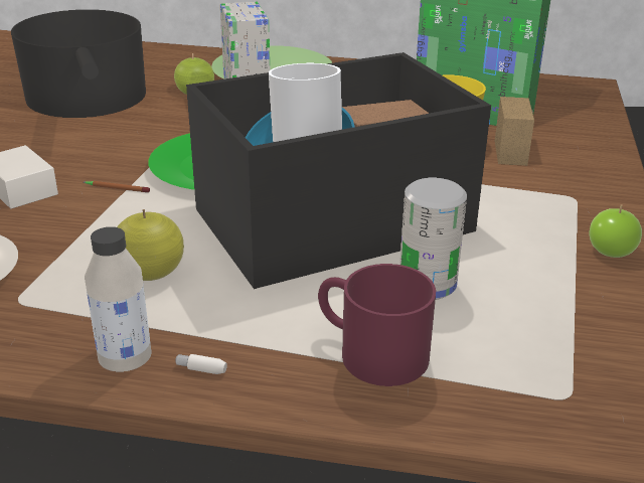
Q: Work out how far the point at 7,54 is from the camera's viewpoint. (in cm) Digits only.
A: 159.2
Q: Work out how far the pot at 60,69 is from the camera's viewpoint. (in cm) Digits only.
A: 130.3
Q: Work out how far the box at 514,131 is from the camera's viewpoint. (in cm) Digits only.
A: 119.4
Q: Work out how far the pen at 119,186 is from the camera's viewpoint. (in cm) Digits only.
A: 113.8
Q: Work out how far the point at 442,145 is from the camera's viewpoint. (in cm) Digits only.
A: 96.5
